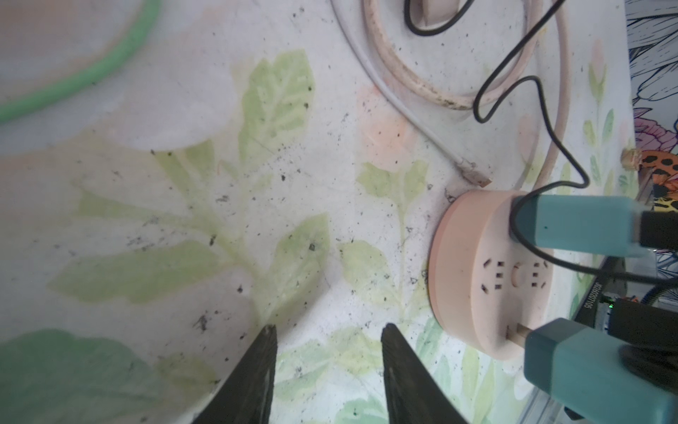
Tell me the distance from the viewpoint to the point at (355, 147). I need it in centimeters. Answer in a sentence.
From the look of it, the point at (355, 147) is 12 cm from the camera.
Next: the point at (447, 147) or the point at (304, 185), which is closer to the camera? Answer in a sentence.
Comparing the point at (447, 147) with the point at (304, 185), the nearer to the camera is the point at (304, 185).
Which sits further from the lens, the point at (88, 316) or the point at (415, 243)? Answer in a sentence.
Of the point at (415, 243) and the point at (88, 316), the one sitting further away is the point at (415, 243).
What distance is the point at (416, 344) from the camera at (centimeters)? Answer in a sentence.
From the viewpoint of this photo, the point at (416, 344) is 15 cm away.
What's the depth of the point at (531, 378) in this frame (centimeters)? Answer in a sentence.
The distance between the lens and the point at (531, 378) is 13 cm.
Tell me the distance between the point at (88, 316) and the point at (415, 243). I need it in centimeters. Answer in a sentence.
The straight-line distance between the point at (88, 316) and the point at (415, 243) is 15 cm.
